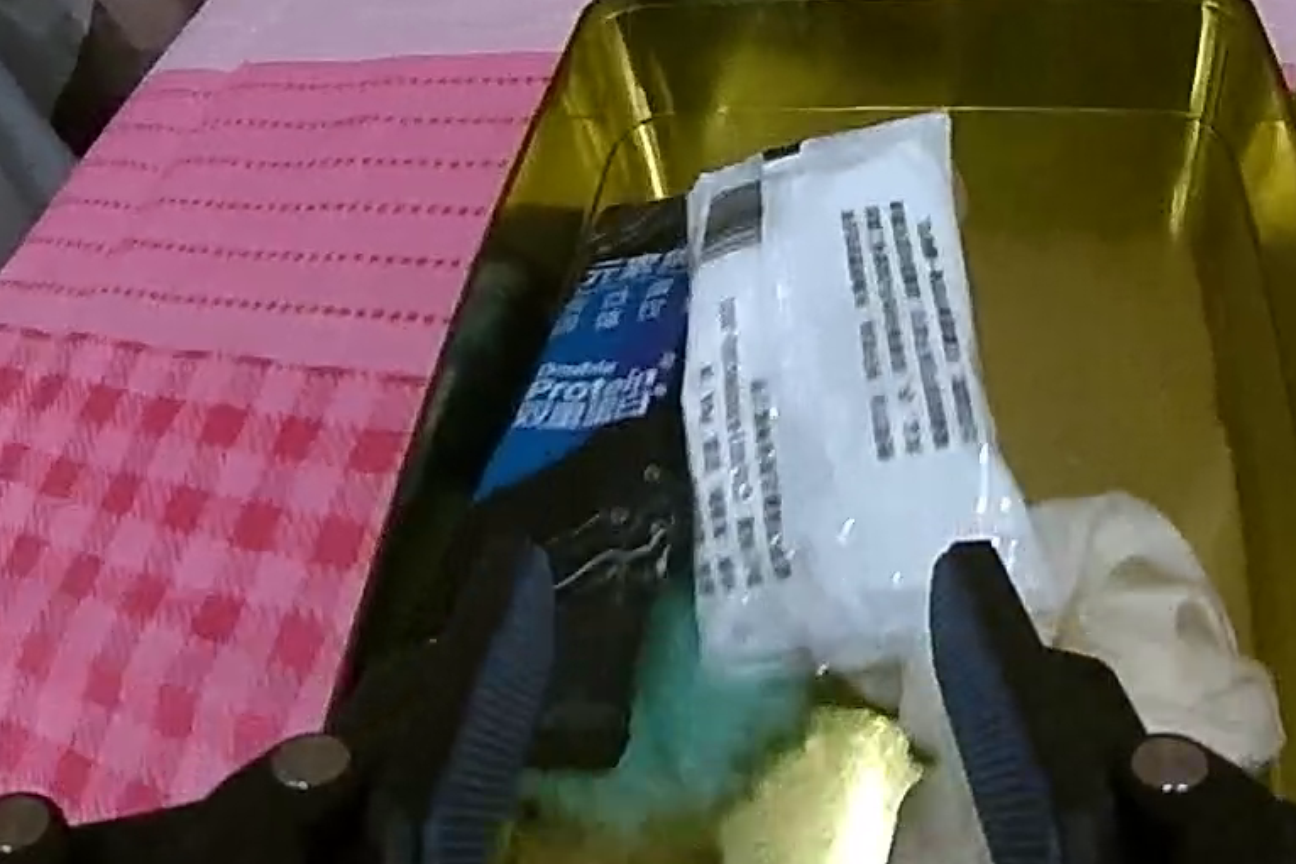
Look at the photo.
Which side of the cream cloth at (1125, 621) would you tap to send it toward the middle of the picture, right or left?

right

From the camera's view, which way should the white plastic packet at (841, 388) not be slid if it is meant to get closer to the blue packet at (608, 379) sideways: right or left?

right

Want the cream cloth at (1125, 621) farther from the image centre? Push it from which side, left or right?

left

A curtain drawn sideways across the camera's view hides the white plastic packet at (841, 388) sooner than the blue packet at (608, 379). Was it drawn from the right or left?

right

